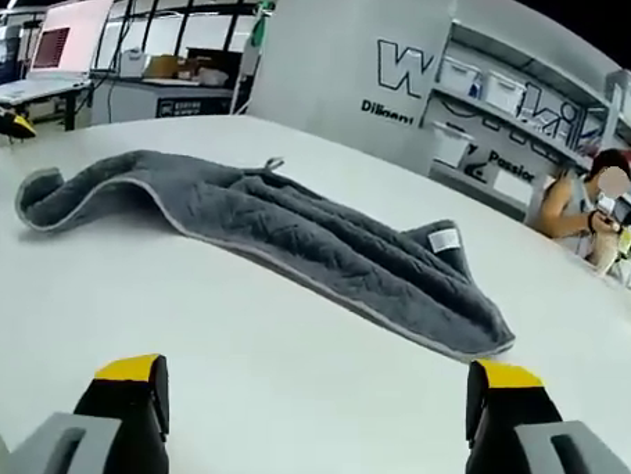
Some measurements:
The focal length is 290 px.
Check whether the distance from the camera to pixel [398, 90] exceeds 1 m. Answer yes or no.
Yes.
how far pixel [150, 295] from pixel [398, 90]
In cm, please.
259.2 cm.
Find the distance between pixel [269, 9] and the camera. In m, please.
2.557 m.
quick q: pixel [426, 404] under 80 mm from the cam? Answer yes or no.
No.
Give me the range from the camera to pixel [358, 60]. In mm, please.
2285 mm.
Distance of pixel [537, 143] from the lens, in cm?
196.2 cm.
